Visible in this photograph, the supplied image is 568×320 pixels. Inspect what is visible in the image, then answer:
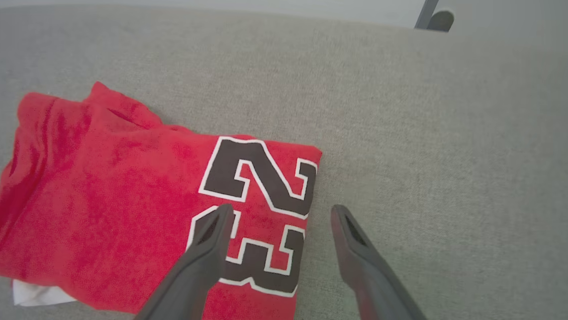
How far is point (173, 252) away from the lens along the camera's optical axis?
14.6 centimetres

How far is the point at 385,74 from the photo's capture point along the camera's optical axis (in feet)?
0.861

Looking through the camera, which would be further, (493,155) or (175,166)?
(493,155)

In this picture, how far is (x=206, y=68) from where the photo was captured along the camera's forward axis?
0.271 m

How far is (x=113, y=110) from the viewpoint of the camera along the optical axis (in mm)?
196

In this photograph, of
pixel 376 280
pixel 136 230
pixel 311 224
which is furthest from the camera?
pixel 311 224

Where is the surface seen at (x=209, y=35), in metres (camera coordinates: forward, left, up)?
(0.304, 0.090, 0.150)

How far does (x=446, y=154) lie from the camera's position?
214 mm

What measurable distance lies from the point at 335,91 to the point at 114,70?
0.247m

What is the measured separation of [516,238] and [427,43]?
0.226 m

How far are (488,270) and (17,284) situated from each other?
323mm

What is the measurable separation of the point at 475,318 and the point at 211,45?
1.141 feet

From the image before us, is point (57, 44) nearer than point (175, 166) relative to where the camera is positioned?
No

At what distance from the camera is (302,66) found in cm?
27.0

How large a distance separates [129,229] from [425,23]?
0.624 metres

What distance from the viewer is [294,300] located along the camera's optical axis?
0.507ft

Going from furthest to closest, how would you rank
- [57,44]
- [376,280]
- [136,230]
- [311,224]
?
[57,44] → [311,224] → [136,230] → [376,280]

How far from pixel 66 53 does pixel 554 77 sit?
57.7 centimetres

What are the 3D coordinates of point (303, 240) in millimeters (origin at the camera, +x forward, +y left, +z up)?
(165, -13, -54)

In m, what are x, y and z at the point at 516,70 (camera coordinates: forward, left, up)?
(0.270, -0.256, 0.099)

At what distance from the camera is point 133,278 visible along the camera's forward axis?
0.142 m

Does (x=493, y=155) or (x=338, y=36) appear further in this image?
(x=338, y=36)

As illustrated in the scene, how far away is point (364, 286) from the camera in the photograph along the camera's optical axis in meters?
0.076
